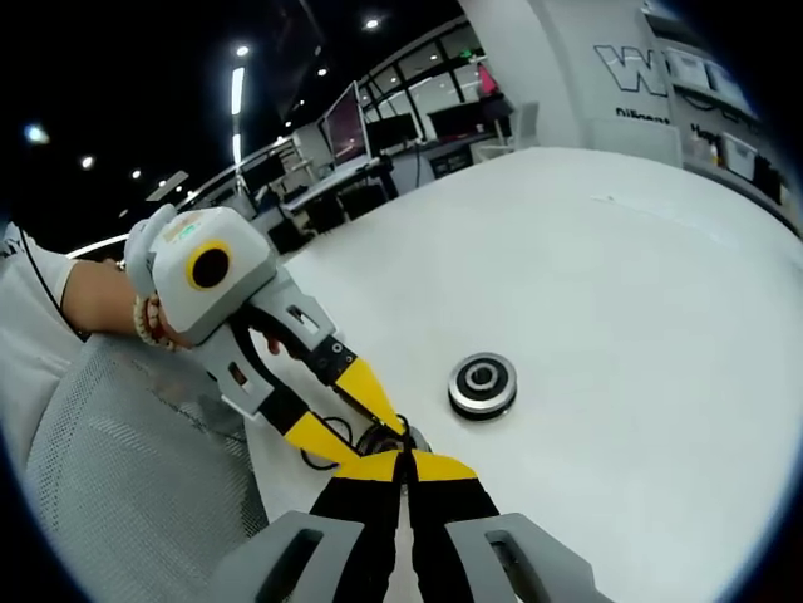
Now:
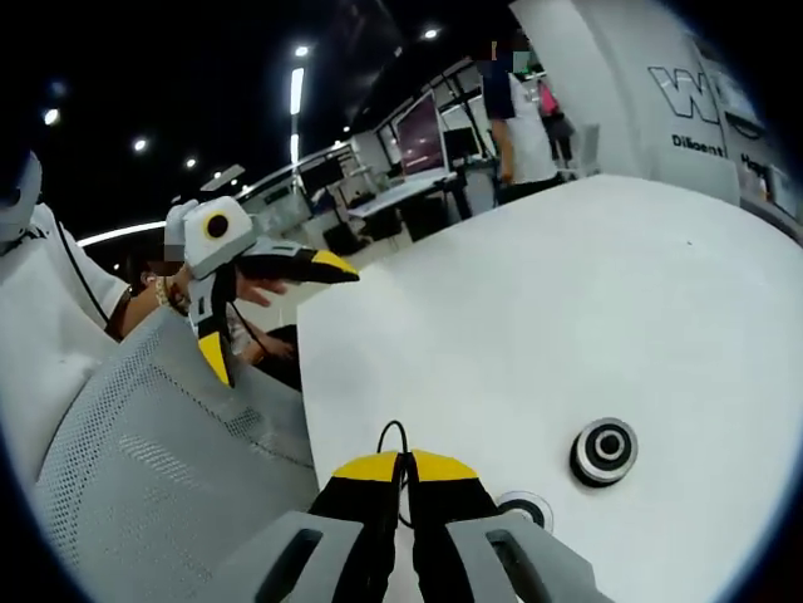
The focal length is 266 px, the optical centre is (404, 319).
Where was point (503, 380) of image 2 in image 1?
[396, 333]
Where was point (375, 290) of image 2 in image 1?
[305, 275]
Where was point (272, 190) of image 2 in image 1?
[217, 192]
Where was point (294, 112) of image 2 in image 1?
[235, 112]
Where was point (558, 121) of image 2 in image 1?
[497, 101]
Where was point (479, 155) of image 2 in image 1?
[419, 139]
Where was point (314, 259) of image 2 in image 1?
moved
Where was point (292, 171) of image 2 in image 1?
[236, 172]
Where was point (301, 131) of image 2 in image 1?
[243, 130]
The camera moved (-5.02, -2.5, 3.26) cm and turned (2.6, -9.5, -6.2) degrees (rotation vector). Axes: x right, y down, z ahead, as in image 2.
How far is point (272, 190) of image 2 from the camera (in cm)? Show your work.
Same point in image 1: (217, 192)
Lens distortion: too large to triangulate
Estimated depth ≈ 482.8 cm
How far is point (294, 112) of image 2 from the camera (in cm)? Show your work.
Same point in image 1: (235, 112)
Lens distortion: too large to triangulate
Estimated depth ≈ 280.9 cm
